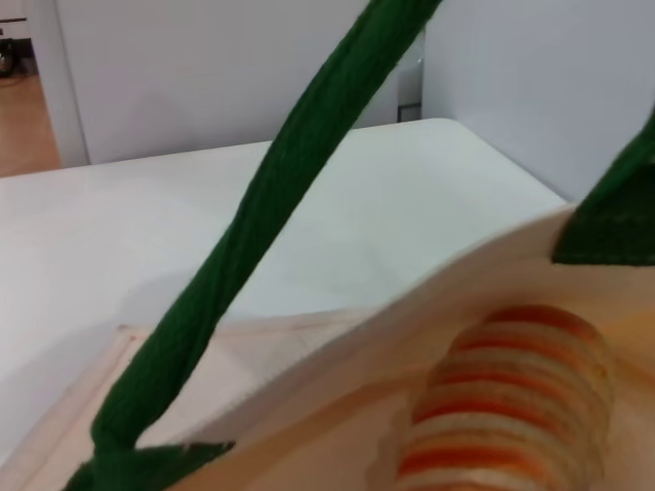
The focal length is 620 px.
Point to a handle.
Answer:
(267, 215)

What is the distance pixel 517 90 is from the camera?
2.048ft

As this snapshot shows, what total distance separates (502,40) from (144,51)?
1.176ft

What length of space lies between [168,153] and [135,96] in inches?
2.79

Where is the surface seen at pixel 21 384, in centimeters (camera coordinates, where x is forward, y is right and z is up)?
(38.1, -18.4, -8.3)

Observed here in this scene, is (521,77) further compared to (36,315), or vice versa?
(521,77)

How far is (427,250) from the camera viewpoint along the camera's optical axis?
49.3 centimetres

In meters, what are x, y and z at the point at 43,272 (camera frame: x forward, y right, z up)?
(0.484, -0.216, -0.021)

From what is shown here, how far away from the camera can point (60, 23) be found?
59.2cm

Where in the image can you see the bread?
(503,412)

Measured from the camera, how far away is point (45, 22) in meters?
0.586

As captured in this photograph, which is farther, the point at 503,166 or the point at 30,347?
the point at 503,166

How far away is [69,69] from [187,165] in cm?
14.2

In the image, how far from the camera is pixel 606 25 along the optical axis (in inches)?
19.79

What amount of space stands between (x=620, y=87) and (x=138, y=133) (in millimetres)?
466

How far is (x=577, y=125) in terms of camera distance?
1.822 ft

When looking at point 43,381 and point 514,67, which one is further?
point 514,67

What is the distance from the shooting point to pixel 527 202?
55.9 centimetres

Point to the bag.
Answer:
(308,412)

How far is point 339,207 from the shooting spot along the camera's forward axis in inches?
21.94
